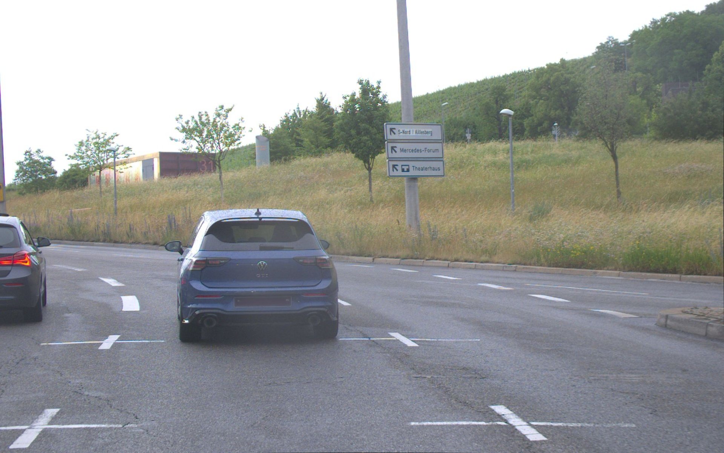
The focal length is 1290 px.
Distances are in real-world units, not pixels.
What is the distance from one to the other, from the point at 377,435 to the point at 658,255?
61.6 ft

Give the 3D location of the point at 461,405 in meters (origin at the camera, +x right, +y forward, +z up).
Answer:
(0.78, 9.82, -1.38)

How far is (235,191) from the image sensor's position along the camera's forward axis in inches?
2582

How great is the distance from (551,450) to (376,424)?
4.98 feet

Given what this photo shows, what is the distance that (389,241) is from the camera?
35.4 m

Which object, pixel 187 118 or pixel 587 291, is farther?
pixel 187 118

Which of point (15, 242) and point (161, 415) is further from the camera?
point (15, 242)

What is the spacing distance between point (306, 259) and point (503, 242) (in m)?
19.1

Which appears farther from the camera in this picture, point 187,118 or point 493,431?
point 187,118

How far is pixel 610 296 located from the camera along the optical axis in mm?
21526

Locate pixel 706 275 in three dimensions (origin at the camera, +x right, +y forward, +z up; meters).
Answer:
(6.81, 25.37, -1.05)

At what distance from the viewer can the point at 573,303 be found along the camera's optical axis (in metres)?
19.8

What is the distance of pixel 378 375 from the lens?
11.6 metres

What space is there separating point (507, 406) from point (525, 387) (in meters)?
1.12

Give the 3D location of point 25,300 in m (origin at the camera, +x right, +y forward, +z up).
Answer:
(-4.11, 15.88, -0.96)

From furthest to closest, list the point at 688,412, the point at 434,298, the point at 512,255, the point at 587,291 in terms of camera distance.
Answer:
the point at 512,255 → the point at 587,291 → the point at 434,298 → the point at 688,412

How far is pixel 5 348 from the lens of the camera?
1415 cm

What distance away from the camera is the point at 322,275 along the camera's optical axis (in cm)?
1324

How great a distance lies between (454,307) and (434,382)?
7.79m

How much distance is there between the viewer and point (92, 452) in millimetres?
8226

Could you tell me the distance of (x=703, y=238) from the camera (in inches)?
1130

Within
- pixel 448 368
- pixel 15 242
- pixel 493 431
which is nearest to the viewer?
pixel 493 431

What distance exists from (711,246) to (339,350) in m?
15.6
